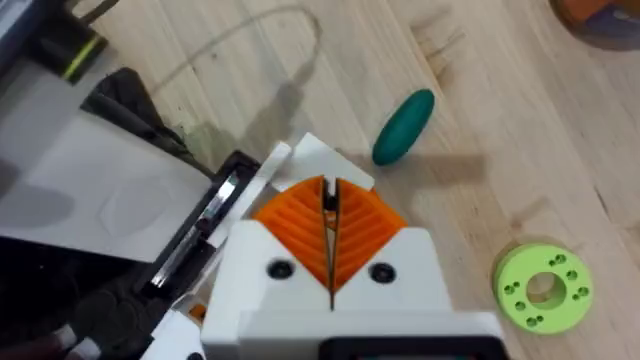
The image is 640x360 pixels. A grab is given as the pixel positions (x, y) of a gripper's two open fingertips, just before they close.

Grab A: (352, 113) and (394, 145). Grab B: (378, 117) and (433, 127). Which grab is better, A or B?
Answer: B

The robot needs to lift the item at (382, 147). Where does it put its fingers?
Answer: [[379, 114], [425, 142]]

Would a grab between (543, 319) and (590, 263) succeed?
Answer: No

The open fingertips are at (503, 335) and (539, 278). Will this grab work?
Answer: Yes

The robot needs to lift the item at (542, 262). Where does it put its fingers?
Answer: [[536, 284], [567, 332]]

